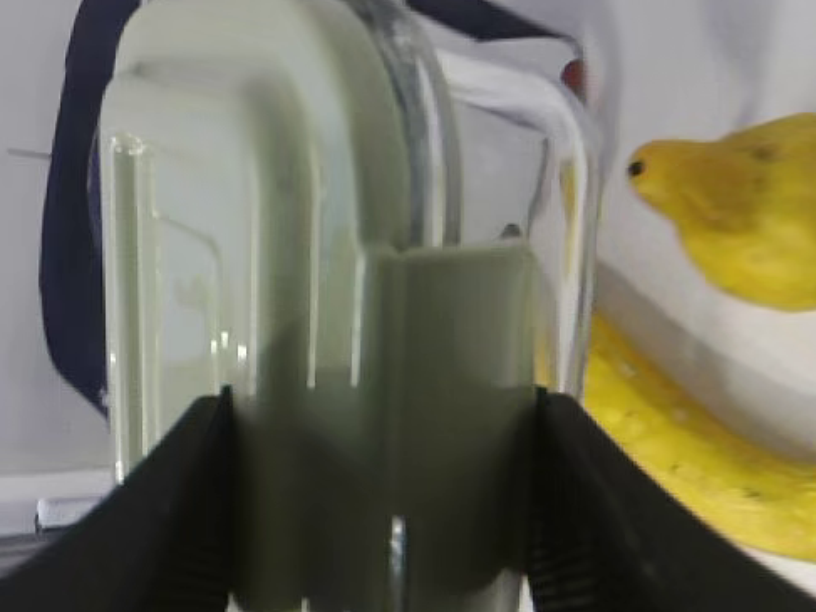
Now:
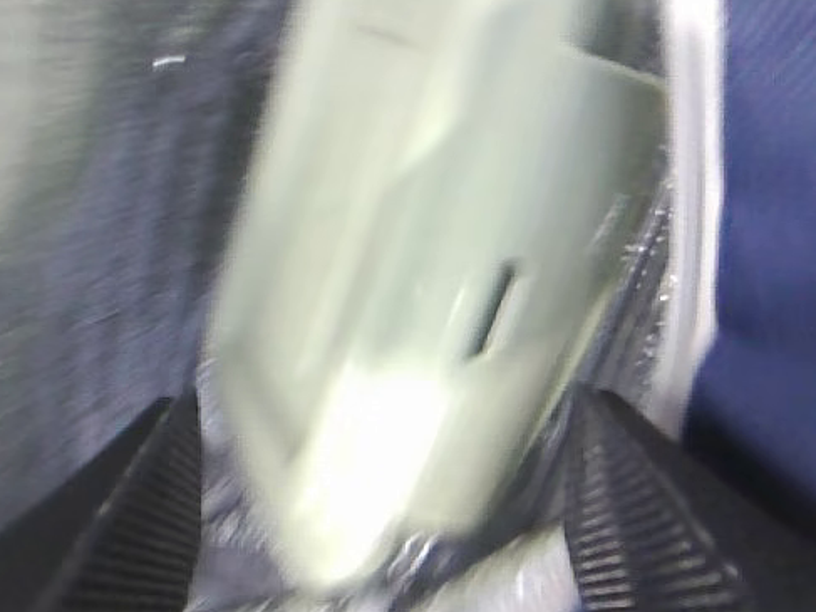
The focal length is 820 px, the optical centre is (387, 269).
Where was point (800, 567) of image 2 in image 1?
on the gripper
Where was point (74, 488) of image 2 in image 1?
on the gripper
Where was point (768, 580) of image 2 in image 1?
on the gripper
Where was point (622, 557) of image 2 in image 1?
on the gripper
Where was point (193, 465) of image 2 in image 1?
on the gripper
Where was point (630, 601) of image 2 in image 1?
on the gripper
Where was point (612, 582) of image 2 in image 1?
on the gripper
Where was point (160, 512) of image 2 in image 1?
on the gripper
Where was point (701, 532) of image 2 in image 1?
on the gripper
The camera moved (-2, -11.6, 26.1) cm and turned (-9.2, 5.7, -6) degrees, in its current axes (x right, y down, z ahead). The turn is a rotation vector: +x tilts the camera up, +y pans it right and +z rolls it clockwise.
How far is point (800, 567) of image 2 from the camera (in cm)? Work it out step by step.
In image 1: it moves with the camera, so can't triangulate
Estimated depth ≈ 7.5 cm
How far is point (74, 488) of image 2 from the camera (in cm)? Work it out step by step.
In image 1: it moves with the camera, so can't triangulate
Estimated depth ≈ 8.9 cm
